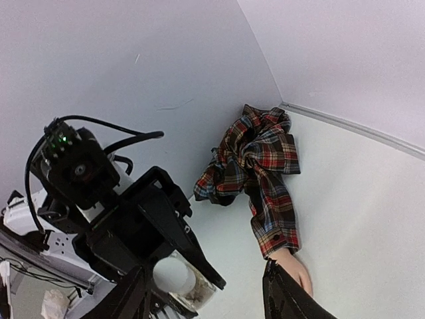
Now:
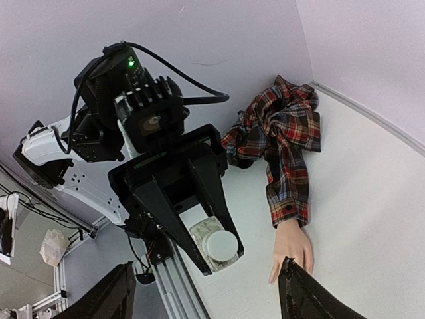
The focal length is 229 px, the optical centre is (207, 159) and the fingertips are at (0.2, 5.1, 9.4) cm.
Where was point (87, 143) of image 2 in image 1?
[60, 219]
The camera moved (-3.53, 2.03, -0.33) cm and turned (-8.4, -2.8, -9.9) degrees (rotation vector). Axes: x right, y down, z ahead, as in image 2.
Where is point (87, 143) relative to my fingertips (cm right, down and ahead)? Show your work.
Match in image 1: (60, 219)
Lens distortion: too large to triangulate
Depth by eye ≈ 24.8 cm
Right of the camera ≈ -14.4 cm
Down from the camera ≈ -2.0 cm
From the fingertips = (right, down, depth) - fingertips = (-14.4, -2.0, 24.8) - (0.2, 5.1, 9.4) = (-14.6, -7.1, 15.4) cm
Between the fingers? no
